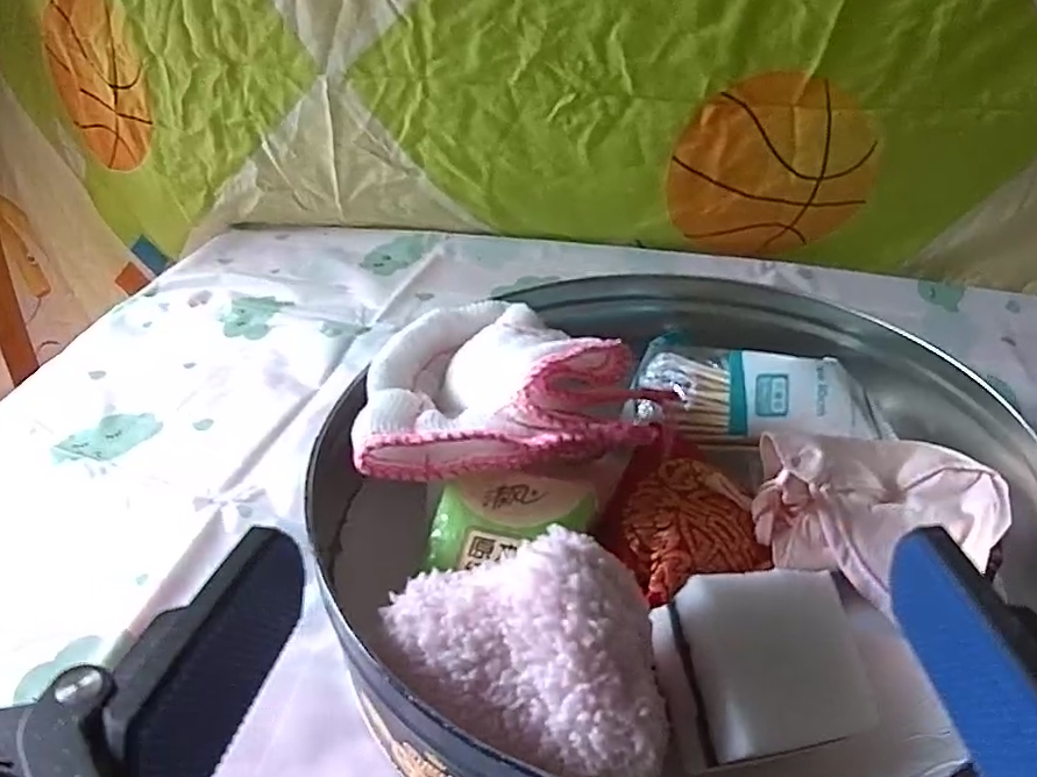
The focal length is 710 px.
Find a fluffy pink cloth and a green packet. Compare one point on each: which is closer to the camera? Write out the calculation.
Fluffy pink cloth: pixel (533, 650), depth ≈ 15.3 cm
Green packet: pixel (488, 519), depth ≈ 21.8 cm
Compare the depths: 15.3 < 21.8
Answer: fluffy pink cloth
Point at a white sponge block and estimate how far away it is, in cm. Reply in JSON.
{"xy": [760, 665], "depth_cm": 17.2}
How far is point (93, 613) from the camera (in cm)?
21.3
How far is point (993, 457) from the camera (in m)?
0.259
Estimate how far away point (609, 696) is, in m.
0.148
